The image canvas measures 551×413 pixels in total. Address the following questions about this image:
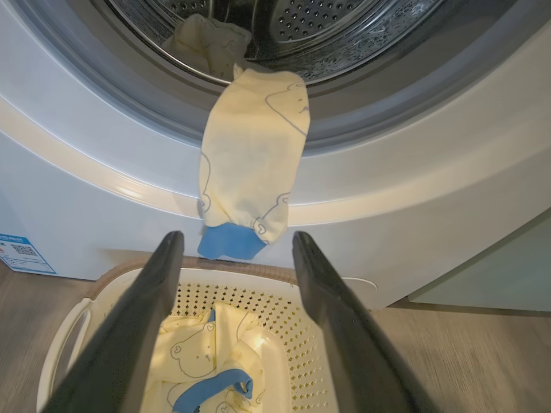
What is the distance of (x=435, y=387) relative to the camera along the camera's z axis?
0.479m

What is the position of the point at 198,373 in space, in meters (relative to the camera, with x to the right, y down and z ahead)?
(-0.099, 0.216, 0.353)

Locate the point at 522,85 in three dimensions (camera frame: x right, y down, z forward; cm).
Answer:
(16.4, -8.1, 19.8)

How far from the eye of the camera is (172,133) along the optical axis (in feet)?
0.705

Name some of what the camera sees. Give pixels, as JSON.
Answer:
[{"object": "perforated steel drum", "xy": [332, 23]}]

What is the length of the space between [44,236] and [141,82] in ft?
0.775

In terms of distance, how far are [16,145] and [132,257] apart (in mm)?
183

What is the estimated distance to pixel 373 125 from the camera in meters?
0.218

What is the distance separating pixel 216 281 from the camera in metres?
0.358

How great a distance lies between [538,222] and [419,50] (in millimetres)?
220

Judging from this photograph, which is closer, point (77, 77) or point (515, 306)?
point (77, 77)

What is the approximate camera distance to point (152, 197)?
0.254m

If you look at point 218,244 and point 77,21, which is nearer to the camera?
point 77,21

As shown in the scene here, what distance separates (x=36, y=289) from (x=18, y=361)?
0.101 meters

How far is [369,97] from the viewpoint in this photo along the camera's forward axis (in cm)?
21.8

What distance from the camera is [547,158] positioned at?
0.227 m

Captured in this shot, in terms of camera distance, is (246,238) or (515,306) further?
(515,306)

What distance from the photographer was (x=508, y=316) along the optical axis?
614 mm
